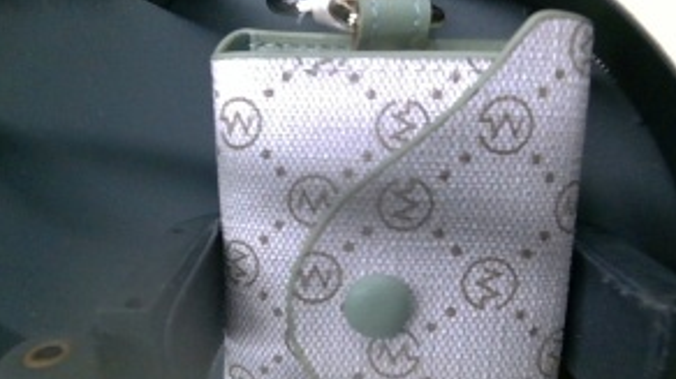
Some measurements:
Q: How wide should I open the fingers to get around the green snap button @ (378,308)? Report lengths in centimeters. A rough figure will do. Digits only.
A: 1
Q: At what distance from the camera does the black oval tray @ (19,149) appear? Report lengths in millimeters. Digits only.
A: 173
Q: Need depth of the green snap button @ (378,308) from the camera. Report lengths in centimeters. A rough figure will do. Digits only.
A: 8
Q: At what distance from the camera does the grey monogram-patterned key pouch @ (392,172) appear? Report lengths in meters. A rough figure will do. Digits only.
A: 0.07
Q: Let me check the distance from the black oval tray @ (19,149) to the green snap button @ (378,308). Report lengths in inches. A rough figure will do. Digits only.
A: 6
